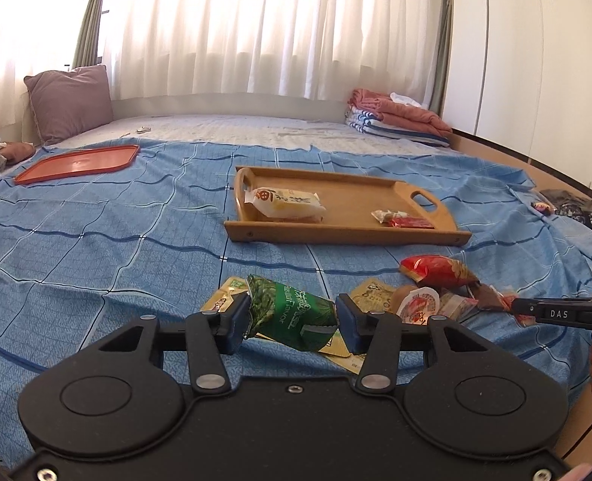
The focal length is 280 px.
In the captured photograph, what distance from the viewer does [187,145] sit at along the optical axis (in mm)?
673

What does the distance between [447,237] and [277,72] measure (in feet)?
4.860

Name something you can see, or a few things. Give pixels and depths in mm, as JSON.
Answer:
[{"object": "crinkly green snack bag", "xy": [291, 318], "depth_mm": 134}]

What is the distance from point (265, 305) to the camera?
13.4 centimetres

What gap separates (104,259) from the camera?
0.254 meters

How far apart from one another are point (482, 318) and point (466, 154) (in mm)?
1443

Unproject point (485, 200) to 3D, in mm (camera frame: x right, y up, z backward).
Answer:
(512, 103, -632)

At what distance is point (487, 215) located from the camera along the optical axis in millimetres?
526

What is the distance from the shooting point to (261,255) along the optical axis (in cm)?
31.2

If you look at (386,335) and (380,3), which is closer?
(386,335)

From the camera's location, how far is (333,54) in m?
1.441

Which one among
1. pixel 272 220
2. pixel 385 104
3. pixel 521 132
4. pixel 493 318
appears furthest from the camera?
pixel 385 104

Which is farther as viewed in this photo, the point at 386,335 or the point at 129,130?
the point at 129,130

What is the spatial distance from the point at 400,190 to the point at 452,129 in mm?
1279

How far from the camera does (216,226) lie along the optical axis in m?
0.354

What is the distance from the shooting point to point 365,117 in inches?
55.29

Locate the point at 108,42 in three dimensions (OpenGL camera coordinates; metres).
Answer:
(-1.167, 1.213, -1.115)

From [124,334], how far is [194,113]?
1714mm
